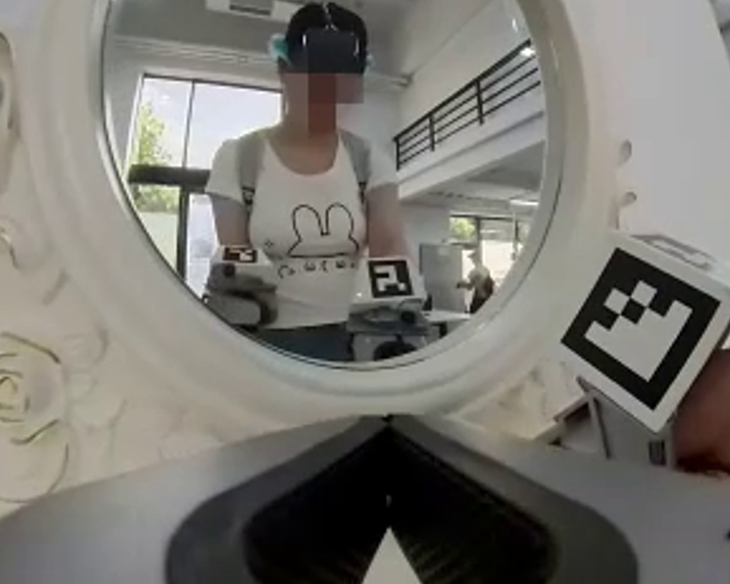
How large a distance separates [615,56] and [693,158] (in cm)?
25.2

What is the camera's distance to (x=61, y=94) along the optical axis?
0.184 metres

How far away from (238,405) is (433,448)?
177mm

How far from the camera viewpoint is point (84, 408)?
213 mm

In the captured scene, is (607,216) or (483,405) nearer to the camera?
(483,405)

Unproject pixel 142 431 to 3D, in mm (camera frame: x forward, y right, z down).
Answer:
(230, -143, 94)

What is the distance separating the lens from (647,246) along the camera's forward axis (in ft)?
0.459

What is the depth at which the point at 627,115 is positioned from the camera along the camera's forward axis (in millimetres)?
396

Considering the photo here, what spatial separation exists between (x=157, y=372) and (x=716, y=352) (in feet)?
0.931

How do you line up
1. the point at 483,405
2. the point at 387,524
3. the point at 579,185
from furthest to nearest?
1. the point at 579,185
2. the point at 483,405
3. the point at 387,524

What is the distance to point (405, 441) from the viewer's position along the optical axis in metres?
0.103

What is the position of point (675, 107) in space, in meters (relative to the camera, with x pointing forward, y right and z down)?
(0.464, 0.514, -0.283)

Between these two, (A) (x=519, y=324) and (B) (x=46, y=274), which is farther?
(A) (x=519, y=324)

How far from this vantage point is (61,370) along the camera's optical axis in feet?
0.670

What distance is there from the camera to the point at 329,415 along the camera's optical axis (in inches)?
10.22

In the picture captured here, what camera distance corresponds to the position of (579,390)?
1.188 ft

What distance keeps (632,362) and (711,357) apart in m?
0.032

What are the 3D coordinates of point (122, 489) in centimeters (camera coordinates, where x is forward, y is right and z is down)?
(7.1, -5.1, 4.3)

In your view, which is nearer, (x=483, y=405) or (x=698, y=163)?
(x=483, y=405)

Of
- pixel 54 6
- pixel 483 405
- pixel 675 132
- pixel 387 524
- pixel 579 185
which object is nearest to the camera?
pixel 387 524

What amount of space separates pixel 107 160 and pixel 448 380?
0.285 metres

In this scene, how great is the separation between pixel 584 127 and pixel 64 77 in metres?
0.466

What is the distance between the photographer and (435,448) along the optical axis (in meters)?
0.094
